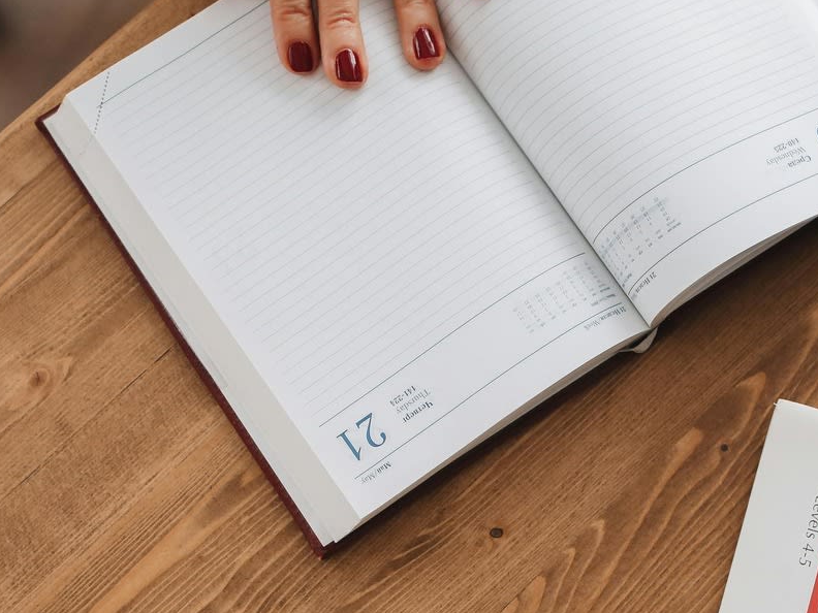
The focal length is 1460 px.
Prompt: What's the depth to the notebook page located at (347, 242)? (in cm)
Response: 55.0 centimeters.

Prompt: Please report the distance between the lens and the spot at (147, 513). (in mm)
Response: 555 millimeters.

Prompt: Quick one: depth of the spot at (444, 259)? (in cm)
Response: 54.4 centimeters.

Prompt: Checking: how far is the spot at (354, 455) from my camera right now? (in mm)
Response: 535 millimeters.

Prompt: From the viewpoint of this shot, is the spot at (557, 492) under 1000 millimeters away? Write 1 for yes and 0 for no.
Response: 1

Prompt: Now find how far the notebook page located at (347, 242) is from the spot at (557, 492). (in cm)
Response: 12.3 centimeters.

